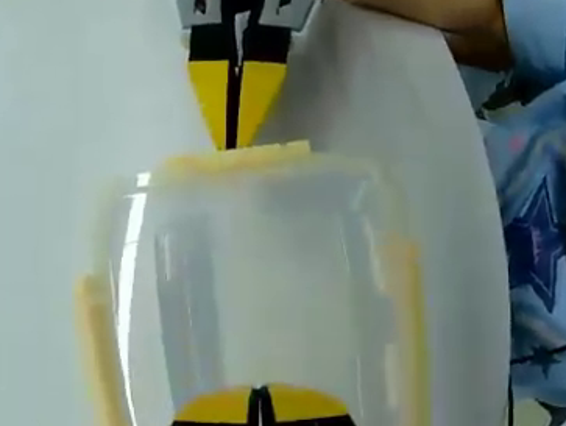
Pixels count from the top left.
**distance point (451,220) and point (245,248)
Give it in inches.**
5.9 in.

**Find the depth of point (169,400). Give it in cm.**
18.2 cm.

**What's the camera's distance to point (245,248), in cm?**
20.7 cm.

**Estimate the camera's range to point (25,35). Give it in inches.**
9.5 in.

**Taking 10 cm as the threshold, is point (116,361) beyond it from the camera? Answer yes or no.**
Yes.

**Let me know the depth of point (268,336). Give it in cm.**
19.6 cm.

